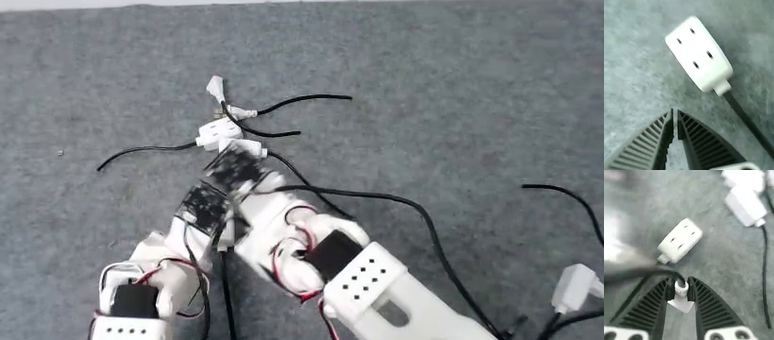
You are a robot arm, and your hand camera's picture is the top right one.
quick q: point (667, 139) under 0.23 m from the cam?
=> yes
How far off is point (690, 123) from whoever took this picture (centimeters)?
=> 11.6 cm
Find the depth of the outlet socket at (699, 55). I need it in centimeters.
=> 13.5 cm
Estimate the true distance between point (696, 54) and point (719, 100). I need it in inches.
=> 1.6 in
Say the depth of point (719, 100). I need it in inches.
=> 5.8 in
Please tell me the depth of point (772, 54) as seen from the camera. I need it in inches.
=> 5.6 in
